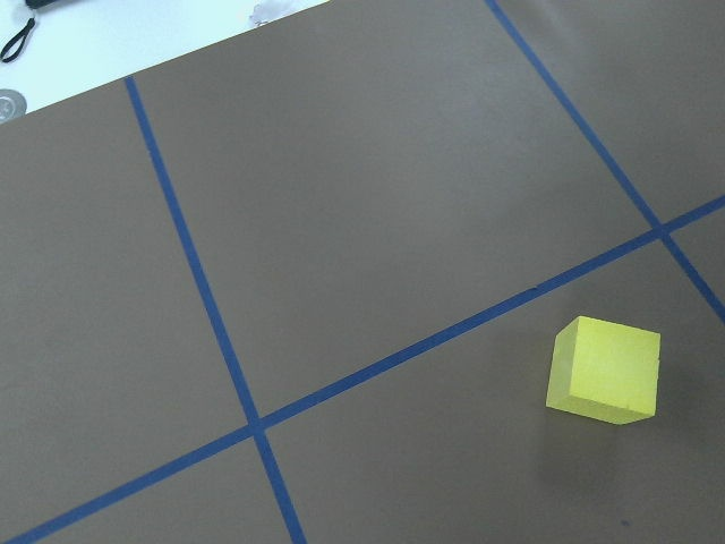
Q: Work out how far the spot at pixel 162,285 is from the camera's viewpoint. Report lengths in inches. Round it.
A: About 19 inches
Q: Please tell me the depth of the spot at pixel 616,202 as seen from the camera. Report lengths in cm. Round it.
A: About 50 centimetres
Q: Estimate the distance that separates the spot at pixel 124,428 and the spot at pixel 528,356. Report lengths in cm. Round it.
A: About 35 centimetres
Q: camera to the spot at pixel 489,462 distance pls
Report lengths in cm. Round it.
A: About 42 centimetres
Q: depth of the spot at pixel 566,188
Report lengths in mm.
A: About 506 millimetres
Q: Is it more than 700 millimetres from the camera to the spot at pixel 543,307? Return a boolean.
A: False
